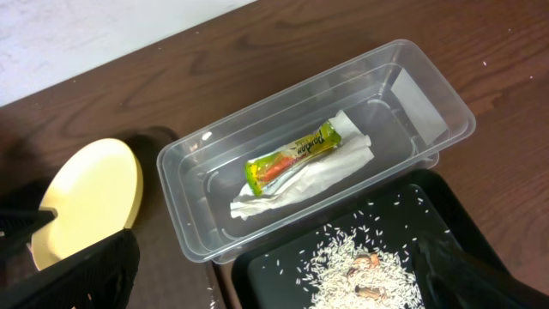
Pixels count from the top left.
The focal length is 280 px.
what correction lines the end effector up with the black tray seen at 268,288? horizontal and vertical
A rough figure will do. Say it as you would aloud. left: one centimetre, then down: twenty-two centimetres
How far ahead of the fingertips is the black tray seen at 268,288, measured along the gripper's pointing direction? A rough figure will do. Say it as you would aloud. seventeen centimetres
